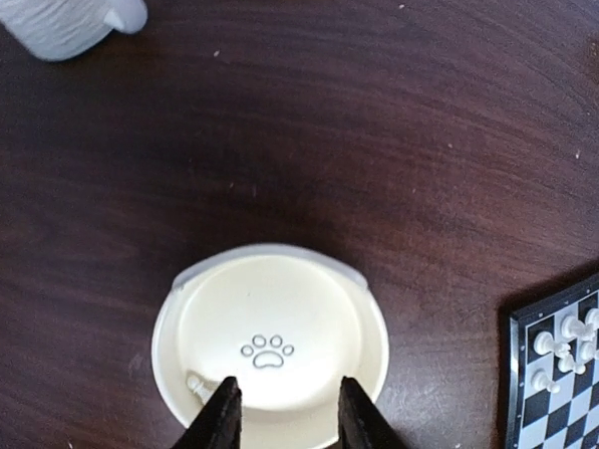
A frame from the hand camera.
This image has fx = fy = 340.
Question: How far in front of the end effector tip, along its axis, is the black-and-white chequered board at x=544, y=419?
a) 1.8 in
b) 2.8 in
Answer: a

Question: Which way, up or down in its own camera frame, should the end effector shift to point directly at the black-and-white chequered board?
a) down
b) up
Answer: a

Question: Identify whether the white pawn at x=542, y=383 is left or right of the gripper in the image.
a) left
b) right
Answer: b

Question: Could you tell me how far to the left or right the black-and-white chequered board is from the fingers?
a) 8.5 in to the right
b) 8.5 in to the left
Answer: a

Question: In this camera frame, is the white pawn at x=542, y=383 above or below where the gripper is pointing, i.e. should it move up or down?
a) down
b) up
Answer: a

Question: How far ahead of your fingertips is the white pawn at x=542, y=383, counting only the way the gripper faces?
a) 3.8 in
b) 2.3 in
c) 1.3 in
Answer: b

